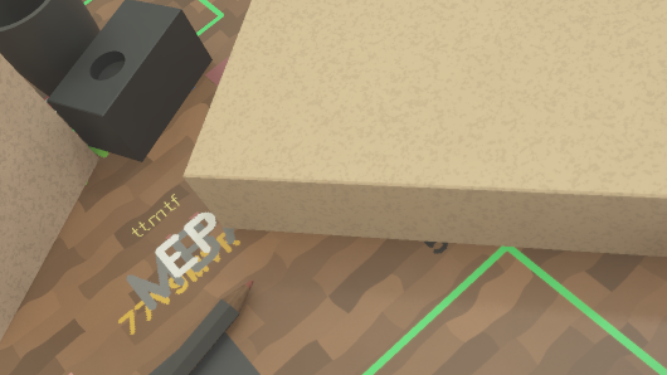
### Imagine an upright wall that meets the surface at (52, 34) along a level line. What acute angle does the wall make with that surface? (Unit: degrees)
2

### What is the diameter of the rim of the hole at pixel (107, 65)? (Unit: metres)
0.02

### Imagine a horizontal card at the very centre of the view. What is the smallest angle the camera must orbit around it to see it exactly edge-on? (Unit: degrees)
52

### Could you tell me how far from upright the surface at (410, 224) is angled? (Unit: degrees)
0

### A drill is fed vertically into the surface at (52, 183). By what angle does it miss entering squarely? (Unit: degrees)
90

